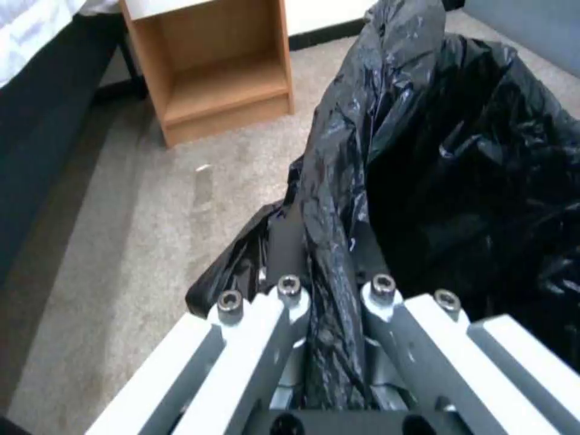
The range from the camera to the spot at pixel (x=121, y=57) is 110.6 centimeters.
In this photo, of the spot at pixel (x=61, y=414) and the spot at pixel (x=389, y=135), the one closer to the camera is the spot at pixel (x=389, y=135).
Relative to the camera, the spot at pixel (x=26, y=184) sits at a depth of 43.7 centimeters.
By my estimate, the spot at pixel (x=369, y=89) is 12.7 centimeters from the camera.
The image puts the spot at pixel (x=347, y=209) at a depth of 11.2 centimeters.
